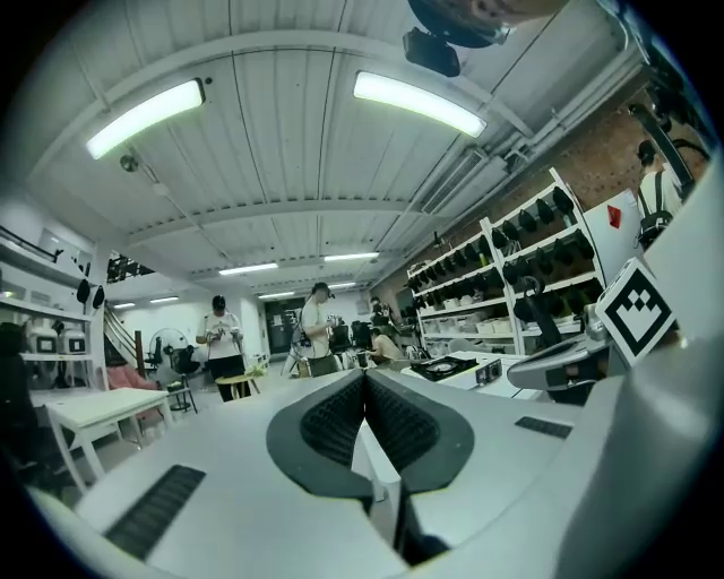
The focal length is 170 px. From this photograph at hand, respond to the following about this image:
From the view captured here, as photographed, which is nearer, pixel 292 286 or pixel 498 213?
pixel 498 213

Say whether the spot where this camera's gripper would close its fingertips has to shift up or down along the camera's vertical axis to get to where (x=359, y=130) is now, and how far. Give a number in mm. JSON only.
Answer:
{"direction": "up", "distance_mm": 1700}

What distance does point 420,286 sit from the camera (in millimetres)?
3469

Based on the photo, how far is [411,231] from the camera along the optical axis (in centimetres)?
395.2

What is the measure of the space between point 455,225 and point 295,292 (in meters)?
4.952

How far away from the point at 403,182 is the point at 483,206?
148.3 cm

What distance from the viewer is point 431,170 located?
2123 mm

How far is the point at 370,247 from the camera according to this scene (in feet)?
14.644

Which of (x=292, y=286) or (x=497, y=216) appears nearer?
(x=497, y=216)

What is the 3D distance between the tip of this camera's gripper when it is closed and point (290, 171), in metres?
2.383

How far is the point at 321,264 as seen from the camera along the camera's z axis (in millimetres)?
4496

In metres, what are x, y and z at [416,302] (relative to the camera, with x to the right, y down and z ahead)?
(1.188, 0.338, 3.534)

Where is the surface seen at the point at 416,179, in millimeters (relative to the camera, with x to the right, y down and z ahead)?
(850, -1639, 2290)

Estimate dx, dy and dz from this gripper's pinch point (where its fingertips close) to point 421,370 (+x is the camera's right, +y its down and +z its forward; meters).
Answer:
(0.246, 0.300, 0.547)

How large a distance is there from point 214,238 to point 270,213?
4.847ft

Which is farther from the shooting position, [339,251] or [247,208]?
[339,251]

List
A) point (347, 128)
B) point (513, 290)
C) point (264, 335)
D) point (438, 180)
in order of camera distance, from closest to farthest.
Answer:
point (347, 128) → point (513, 290) → point (438, 180) → point (264, 335)

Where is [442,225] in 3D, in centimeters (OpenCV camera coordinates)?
(175.2, -131.0, 335.0)

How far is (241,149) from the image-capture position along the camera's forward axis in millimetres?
1283

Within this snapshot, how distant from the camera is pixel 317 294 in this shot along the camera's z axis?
2.013 meters

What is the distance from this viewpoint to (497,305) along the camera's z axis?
7.608 feet

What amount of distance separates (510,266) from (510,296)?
1.202ft

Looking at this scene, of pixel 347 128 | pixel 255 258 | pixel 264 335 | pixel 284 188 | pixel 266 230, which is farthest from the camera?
pixel 264 335

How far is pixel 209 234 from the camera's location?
238.5cm

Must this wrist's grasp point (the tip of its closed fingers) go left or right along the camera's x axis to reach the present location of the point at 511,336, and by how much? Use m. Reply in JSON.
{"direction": "right", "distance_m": 1.826}

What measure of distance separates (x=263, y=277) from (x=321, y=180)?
3.938 m

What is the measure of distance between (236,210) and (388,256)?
379.1 centimetres
